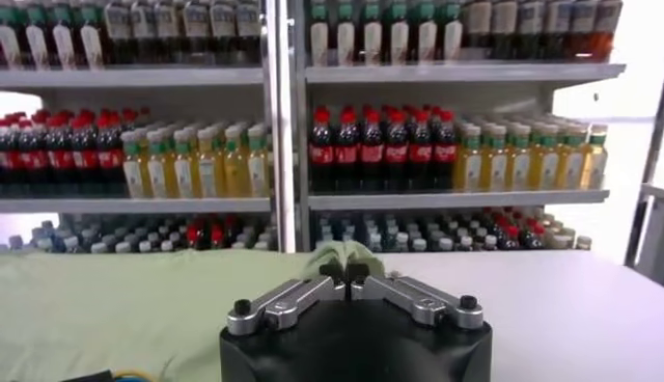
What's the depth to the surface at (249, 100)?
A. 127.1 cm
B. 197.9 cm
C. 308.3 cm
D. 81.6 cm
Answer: A
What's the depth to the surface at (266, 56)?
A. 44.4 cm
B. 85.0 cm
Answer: B
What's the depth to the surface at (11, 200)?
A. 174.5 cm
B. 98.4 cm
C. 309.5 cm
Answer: B
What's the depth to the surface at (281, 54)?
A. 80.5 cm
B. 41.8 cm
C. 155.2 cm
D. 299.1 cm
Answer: A
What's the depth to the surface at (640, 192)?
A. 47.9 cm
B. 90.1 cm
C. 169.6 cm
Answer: B
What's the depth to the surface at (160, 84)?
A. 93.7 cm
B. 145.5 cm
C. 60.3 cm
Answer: A
